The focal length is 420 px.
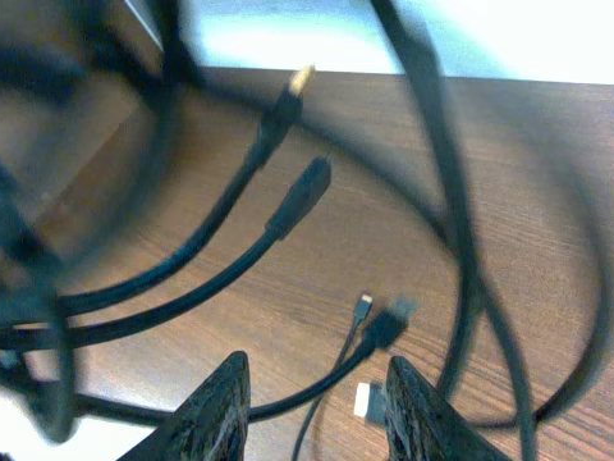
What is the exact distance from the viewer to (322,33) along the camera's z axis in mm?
679

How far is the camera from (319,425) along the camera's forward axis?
16.28 inches

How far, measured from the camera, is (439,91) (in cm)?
60.6

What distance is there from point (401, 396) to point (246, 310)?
1.517ft

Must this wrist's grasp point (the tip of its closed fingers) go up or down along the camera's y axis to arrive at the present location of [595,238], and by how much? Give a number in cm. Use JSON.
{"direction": "up", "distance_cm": 2.6}

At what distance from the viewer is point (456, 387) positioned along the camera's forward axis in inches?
15.07

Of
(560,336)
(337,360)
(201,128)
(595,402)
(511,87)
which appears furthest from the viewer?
(201,128)

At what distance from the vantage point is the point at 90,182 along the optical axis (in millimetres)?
858

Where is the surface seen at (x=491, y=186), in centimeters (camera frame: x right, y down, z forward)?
(21.9, -5.2, 48.4)

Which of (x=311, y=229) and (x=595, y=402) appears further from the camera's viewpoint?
(x=311, y=229)

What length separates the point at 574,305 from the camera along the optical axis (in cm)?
37.9

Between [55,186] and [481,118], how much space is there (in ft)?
2.699

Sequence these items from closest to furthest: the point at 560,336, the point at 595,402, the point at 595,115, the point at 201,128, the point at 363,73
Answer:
the point at 595,402 → the point at 560,336 → the point at 595,115 → the point at 363,73 → the point at 201,128

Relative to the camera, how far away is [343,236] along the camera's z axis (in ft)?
1.739

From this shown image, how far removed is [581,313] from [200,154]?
62.7 cm

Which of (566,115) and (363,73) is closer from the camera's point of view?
(566,115)

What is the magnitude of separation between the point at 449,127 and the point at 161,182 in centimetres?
49.9

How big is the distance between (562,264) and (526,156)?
14.8cm

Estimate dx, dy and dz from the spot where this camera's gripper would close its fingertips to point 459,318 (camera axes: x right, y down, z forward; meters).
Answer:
(0.152, 0.054, 0.320)

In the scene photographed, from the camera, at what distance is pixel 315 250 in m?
0.536

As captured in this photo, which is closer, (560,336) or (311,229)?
(560,336)

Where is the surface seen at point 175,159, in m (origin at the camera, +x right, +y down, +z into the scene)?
(-0.244, -0.133, 0.782)

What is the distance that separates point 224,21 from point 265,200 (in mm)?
393

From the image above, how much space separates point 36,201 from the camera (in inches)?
33.43

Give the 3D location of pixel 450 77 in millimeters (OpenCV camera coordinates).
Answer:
(216, -229, 611)

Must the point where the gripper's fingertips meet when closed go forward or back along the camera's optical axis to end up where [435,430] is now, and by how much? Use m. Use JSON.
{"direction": "back", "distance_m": 0.033}

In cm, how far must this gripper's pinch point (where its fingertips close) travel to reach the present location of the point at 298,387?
37.4
